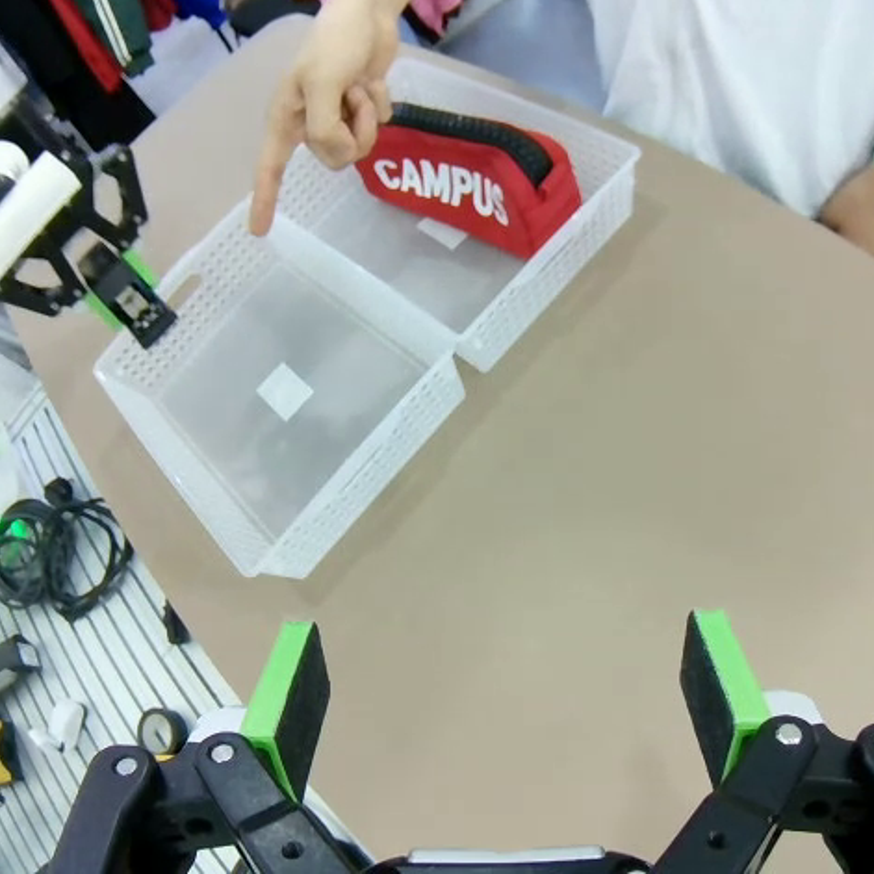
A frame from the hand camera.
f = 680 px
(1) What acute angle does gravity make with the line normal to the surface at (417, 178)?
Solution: About 71°.
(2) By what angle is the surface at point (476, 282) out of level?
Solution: About 1°.
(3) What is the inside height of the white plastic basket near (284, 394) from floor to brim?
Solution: About 71mm.
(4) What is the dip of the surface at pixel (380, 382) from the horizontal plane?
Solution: About 1°.
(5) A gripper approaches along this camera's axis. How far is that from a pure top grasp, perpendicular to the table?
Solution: About 29°.
